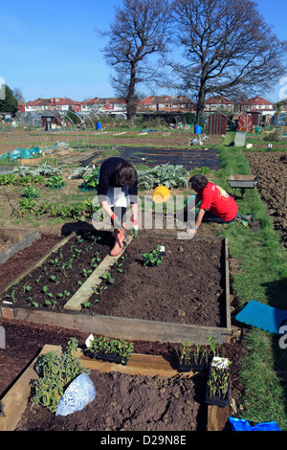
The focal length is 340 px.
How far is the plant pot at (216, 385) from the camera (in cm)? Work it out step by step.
Edges: (218, 357), (217, 405)
Real size ≈ 34.5 cm
Apparent size = √((218 − 217)² + (405 − 357)²) = 48 px
Distance from the camera = focal length × real size / apparent size = 340 × 34.5 / 48 = 244.4 cm
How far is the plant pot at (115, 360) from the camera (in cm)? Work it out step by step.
Edges: (94, 357), (129, 360)
Real size ≈ 28.6 cm
Apparent size = √((129 − 94)² + (360 − 357)²) = 35 px
Distance from the camera = focal length × real size / apparent size = 340 × 28.6 / 35 = 277.8 cm
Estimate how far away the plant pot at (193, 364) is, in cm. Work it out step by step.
Edges: (178, 367), (208, 363)
Real size ≈ 24.8 cm
Apparent size = √((208 − 178)² + (367 − 363)²) = 30 px
Distance from the camera = focal length × real size / apparent size = 340 × 24.8 / 30 = 281.1 cm
